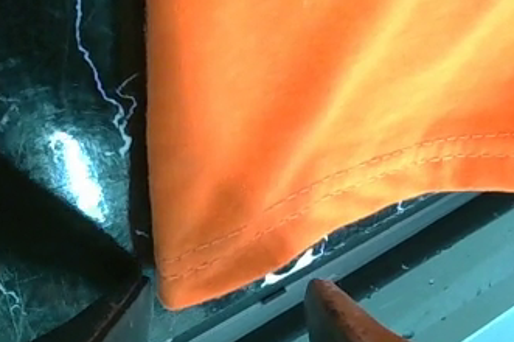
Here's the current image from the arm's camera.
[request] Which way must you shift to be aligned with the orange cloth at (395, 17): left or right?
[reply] Right.
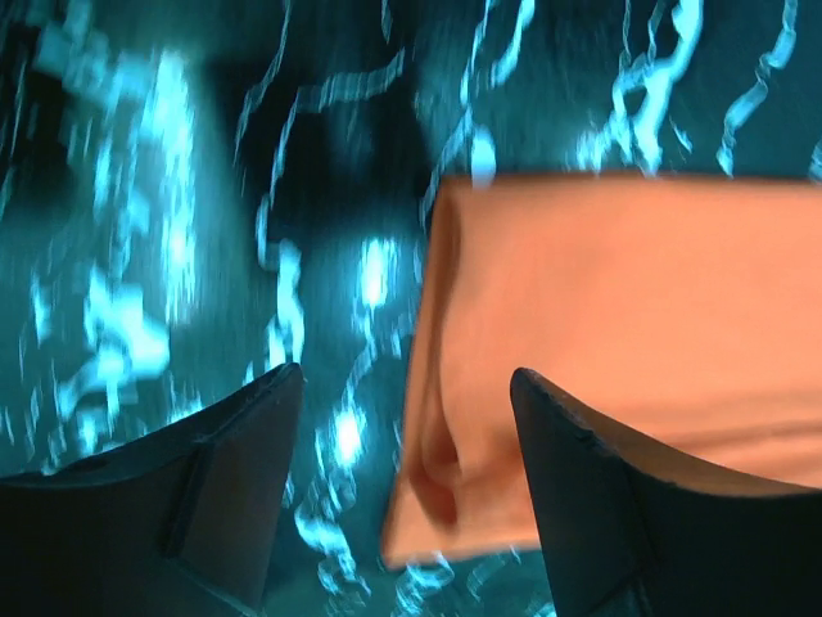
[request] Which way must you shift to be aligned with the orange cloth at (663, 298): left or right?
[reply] Right.
